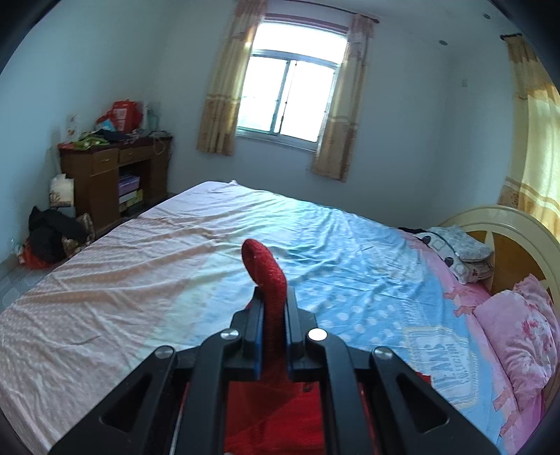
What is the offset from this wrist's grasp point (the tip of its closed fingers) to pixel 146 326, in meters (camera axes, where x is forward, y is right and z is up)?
(0.220, -0.256, -0.141)

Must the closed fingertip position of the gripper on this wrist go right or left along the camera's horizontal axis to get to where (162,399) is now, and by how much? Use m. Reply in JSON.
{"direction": "left", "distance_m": 0.031}

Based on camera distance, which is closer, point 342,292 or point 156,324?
point 156,324

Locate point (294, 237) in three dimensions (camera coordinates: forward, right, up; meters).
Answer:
(0.851, 0.085, 0.006)

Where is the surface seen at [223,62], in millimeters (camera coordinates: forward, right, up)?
(1537, -494, 1746)

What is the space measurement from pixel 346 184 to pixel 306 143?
562mm

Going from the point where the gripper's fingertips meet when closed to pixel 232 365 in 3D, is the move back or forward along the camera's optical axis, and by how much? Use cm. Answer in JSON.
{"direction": "back", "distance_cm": 6.9}

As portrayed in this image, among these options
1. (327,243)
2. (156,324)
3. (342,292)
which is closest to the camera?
(156,324)

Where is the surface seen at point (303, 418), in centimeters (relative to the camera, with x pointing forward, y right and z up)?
(25.6, 4.9, -29.2)

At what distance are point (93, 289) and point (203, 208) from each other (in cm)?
62.3

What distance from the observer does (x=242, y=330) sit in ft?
0.26

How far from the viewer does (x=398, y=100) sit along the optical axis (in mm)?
1536

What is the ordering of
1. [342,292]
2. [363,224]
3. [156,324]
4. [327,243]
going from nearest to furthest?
[156,324] < [342,292] < [327,243] < [363,224]

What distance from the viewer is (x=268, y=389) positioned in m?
0.09

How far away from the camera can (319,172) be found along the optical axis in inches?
74.96

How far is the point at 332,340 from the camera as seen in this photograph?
0.222 feet

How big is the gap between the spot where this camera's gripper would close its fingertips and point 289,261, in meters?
0.56

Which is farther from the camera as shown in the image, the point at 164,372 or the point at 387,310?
the point at 387,310

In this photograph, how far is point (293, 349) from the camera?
66 mm

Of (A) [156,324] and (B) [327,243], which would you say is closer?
(A) [156,324]

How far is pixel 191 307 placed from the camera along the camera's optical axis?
17.05 inches

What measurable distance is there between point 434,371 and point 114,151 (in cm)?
213.9

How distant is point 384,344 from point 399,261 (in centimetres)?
56.4

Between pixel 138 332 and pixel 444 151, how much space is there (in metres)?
2.56

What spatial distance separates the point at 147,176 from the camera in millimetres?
1843

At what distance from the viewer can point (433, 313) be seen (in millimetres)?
562

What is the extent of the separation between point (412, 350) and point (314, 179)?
183.5cm
